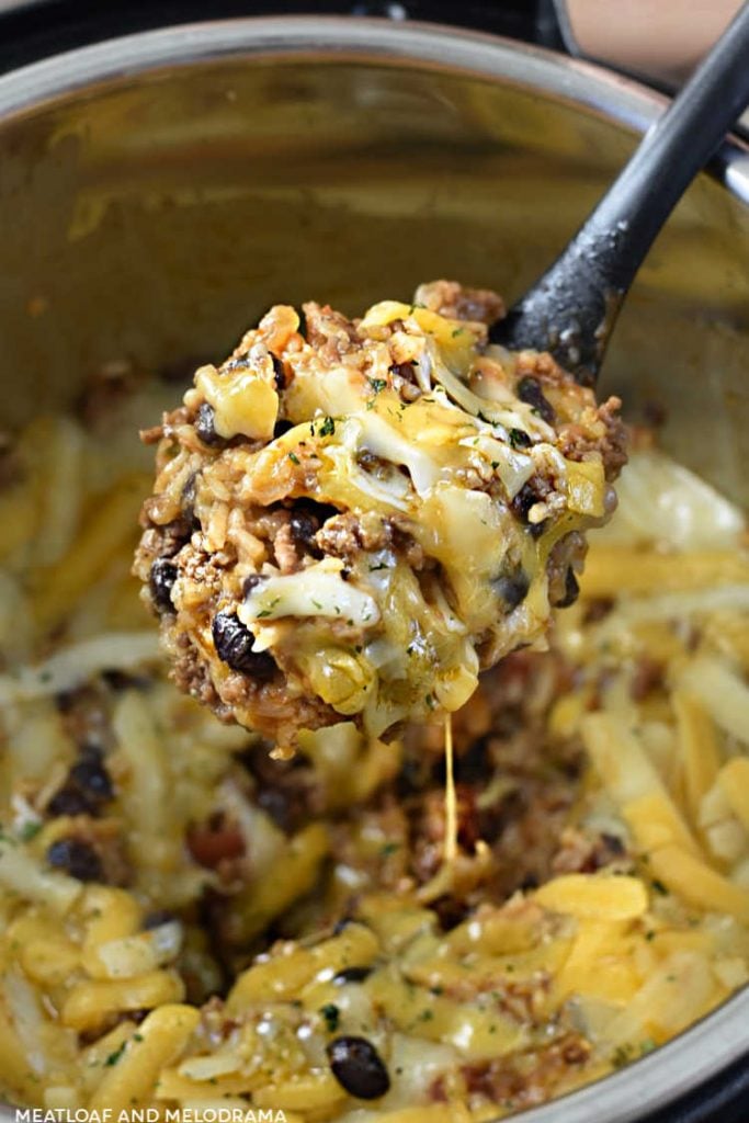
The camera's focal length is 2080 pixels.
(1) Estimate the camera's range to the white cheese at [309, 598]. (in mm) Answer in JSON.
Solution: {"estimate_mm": 344}
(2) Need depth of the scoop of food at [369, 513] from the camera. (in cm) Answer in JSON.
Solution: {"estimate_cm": 34.9}
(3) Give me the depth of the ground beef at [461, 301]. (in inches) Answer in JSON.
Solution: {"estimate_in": 15.7}
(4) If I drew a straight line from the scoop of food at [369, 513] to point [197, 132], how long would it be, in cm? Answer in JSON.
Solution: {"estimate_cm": 14.3}
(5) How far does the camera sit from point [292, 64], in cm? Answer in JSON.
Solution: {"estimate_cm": 45.0}
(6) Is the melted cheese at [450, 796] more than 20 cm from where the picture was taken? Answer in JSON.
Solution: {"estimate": true}
